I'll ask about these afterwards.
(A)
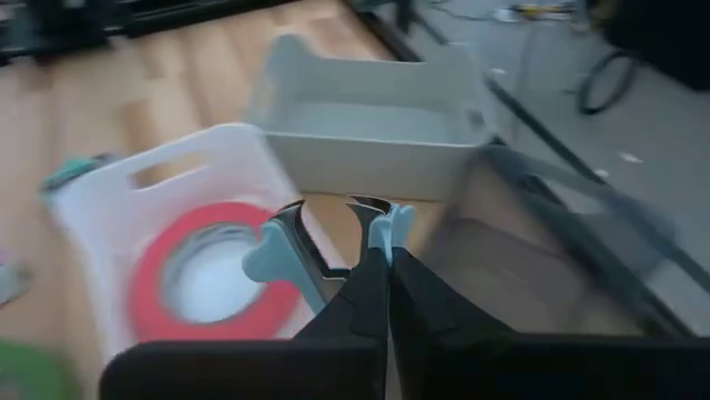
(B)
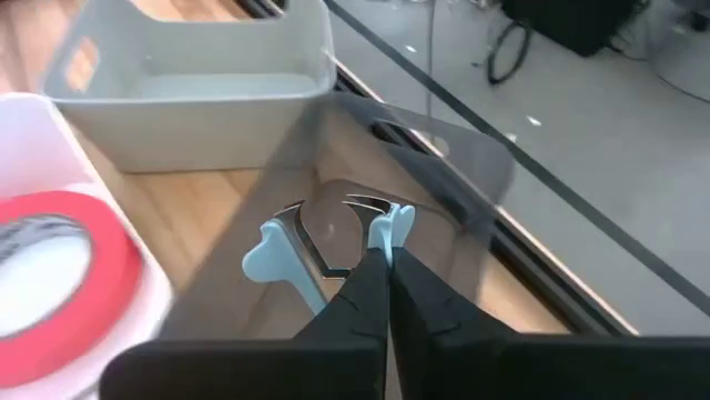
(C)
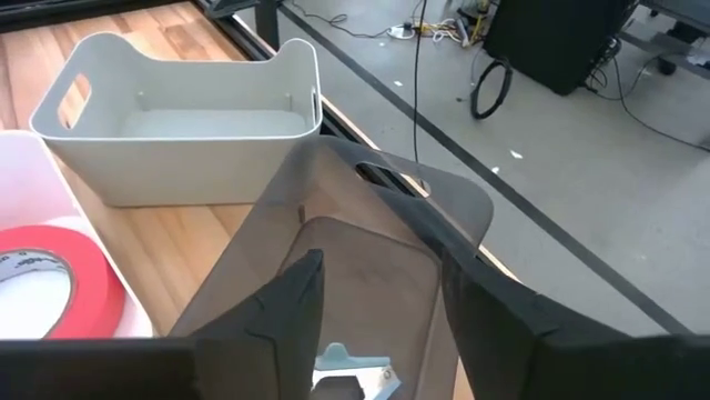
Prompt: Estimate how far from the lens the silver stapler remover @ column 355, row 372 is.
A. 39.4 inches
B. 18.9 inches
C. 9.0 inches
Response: C

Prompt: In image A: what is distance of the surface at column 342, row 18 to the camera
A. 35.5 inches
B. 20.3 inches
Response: B

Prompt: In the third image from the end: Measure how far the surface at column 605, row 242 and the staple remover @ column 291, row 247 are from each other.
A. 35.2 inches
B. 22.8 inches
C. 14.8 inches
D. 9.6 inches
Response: D

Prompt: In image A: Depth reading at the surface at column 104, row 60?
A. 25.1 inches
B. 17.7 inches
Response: B

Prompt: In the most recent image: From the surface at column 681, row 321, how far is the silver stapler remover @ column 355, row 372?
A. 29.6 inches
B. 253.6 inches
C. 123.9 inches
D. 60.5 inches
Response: D

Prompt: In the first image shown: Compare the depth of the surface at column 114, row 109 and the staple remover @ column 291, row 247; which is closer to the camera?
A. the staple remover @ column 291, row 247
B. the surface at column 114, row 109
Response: A

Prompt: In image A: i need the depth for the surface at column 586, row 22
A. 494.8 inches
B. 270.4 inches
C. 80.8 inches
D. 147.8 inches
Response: C

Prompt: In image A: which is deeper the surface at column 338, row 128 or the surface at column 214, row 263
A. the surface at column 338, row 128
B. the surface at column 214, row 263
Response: A

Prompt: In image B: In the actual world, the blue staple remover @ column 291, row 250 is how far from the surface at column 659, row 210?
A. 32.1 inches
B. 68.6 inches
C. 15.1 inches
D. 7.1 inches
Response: B

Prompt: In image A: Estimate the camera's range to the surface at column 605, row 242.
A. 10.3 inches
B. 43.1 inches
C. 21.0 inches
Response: A

